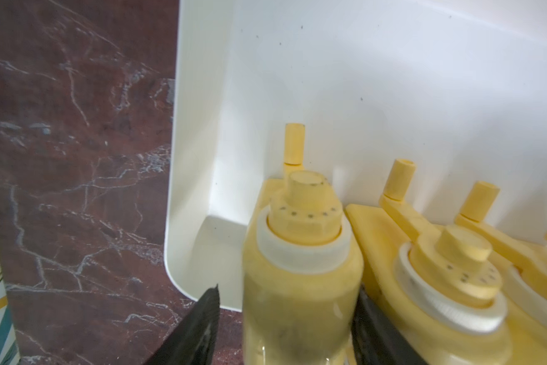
Prompt: The distance from the gripper fingertips to the end yellow sharpener at (301,281) is what?
Response: Approx. 3.7 cm.

